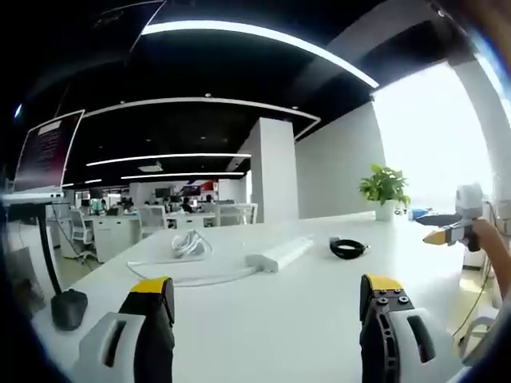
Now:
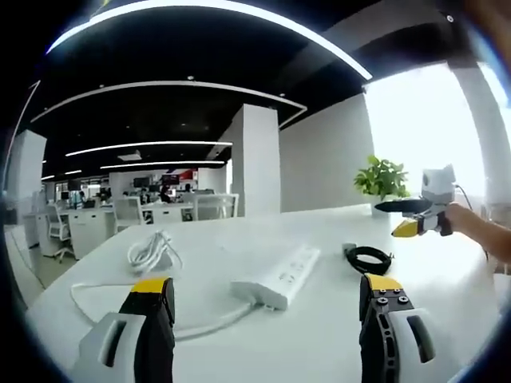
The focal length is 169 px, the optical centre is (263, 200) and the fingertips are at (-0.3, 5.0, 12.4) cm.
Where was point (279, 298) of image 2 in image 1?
[273, 263]
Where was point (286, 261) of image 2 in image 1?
[284, 245]
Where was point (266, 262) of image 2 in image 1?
[270, 245]
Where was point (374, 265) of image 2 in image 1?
[348, 251]
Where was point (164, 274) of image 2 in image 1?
[198, 258]
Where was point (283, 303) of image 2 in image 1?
[275, 267]
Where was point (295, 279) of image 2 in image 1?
[287, 254]
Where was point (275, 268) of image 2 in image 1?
[274, 247]
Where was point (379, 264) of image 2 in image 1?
[353, 250]
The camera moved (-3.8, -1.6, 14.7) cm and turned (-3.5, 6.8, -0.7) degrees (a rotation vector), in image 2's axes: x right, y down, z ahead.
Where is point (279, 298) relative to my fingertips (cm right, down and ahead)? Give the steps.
Same point in image 1: (273, 263)
Lens distortion: too large to triangulate
Depth by eye ≈ 18.8 cm
Right of the camera ≈ 2.0 cm
Down from the camera ≈ 12.3 cm
From the fingertips = (right, down, depth) - fingertips = (2.0, 12.3, 18.8) - (-0.3, 5.0, 12.4) = (2.3, 7.3, 6.4) cm
Between the fingers? no
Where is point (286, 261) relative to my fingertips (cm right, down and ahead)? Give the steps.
Same point in image 1: (284, 245)
Lens distortion: small
Without the rotation = (284, 245) rotated by (3.5, -6.8, 0.7) degrees = (263, 234)
Parallax in y = 234 - 261 = -27 px
Pixels from centre = 234 - 200 = 34 px
Depth = (focal length * move down - pixels from centre * move ahead) / parallax = (169 * (-1.6) - 34 * 14.7) / (-27) = (-270.4 - 499.8) / (-27) = -770.2 / (-27) = 28.5 cm
Right of the camera ≈ 4.1 cm
Down from the camera ≈ 10.8 cm
From the fingertips = (right, down, depth) - fingertips = (4.1, 10.8, 28.5) - (-0.3, 5.0, 12.4) = (4.4, 5.8, 16.1) cm
Between the fingers? no
